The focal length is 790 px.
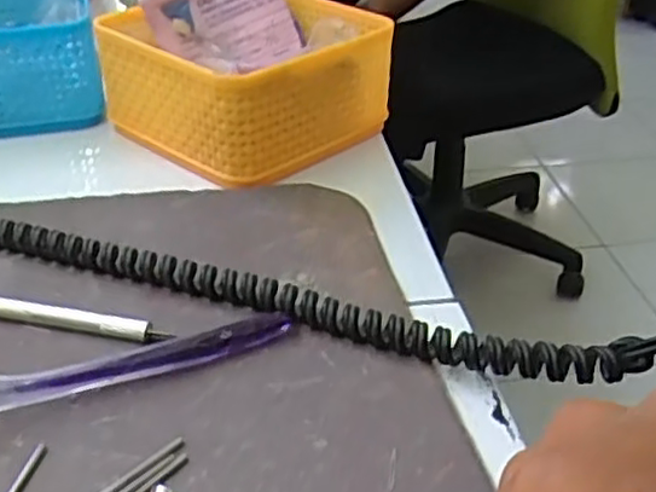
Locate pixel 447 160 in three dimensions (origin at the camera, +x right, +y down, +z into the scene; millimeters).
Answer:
(266, -191, 1758)

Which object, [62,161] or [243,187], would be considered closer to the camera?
[243,187]

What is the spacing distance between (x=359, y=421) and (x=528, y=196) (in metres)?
1.717

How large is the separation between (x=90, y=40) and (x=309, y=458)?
0.297m

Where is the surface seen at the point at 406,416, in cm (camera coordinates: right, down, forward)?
(2.8, 6.0, 27.7)

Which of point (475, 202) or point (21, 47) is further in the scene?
point (475, 202)

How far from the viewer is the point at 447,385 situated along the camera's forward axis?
0.292 meters

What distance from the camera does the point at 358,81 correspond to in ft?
1.463

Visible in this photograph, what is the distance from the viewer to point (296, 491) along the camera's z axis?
0.250 meters

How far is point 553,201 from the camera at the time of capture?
228.6 cm

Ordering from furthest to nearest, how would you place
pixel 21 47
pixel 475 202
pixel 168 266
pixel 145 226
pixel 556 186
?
1. pixel 556 186
2. pixel 475 202
3. pixel 21 47
4. pixel 145 226
5. pixel 168 266

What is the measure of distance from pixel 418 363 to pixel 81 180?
293mm

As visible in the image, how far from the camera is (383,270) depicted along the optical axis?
35.6 cm

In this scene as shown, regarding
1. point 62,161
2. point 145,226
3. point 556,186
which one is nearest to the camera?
point 145,226

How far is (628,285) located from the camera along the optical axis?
1712 mm

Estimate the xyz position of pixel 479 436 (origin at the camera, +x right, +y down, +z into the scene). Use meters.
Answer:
(0.052, 0.066, 0.274)

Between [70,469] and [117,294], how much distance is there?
0.312 feet

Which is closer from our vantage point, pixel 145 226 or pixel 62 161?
pixel 145 226

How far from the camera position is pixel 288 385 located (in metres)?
0.289

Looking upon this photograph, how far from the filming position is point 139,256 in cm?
34.2

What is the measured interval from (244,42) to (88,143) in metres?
0.113

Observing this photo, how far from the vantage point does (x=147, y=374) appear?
0.955 feet
